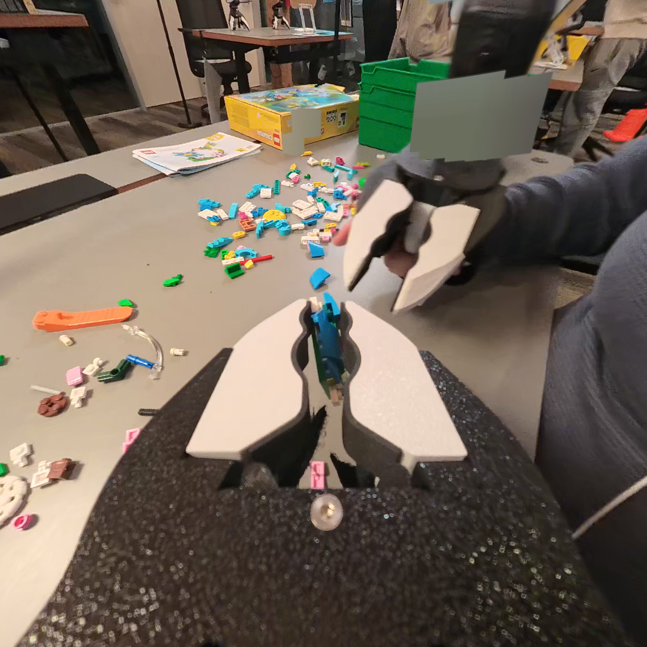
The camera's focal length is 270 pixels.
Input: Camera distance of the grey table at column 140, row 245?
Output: The depth is 12.9 inches.
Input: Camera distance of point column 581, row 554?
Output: The depth is 6.2 inches.
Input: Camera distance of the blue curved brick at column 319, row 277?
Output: The depth is 11.5 inches.
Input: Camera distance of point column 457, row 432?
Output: The depth is 2.7 inches.
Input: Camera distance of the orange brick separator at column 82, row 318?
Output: The depth is 9.6 inches.
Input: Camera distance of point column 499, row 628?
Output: The depth is 1.5 inches.
